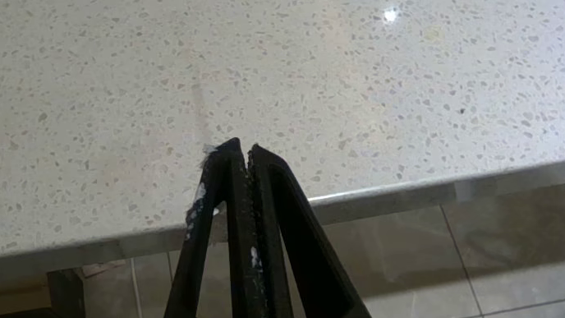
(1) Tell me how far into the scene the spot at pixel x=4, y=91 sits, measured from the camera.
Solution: Approximately 279 millimeters
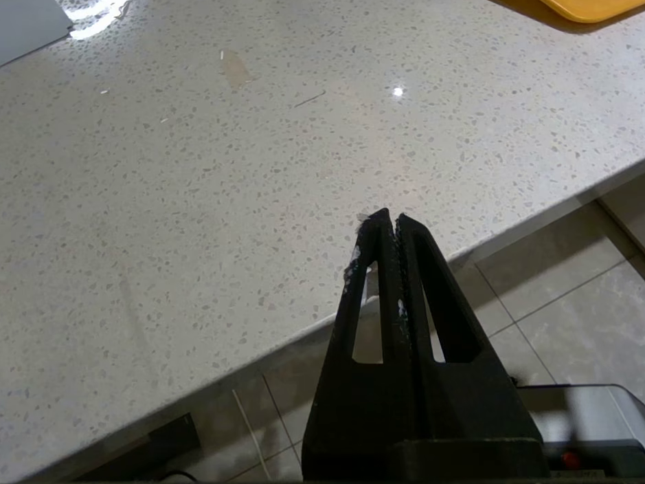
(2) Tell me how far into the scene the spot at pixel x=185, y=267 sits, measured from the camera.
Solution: Approximately 277 millimeters
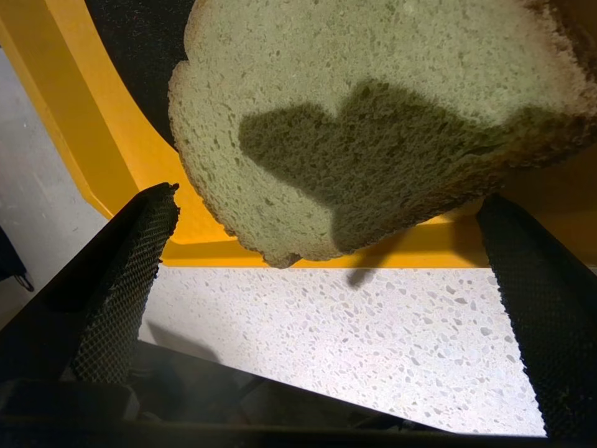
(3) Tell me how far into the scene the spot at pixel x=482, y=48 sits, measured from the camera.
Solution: Approximately 81 millimeters
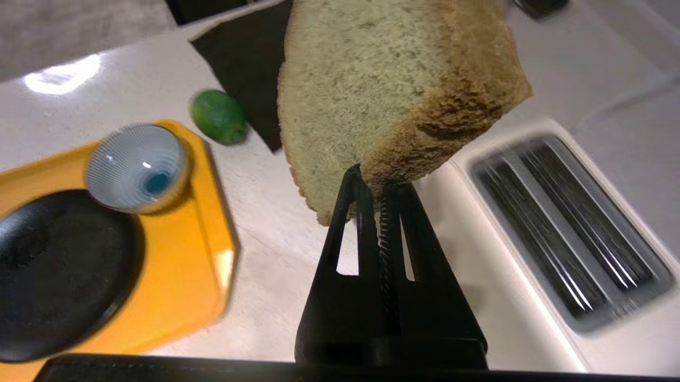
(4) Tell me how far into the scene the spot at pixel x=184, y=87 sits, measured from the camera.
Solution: Approximately 521 millimeters
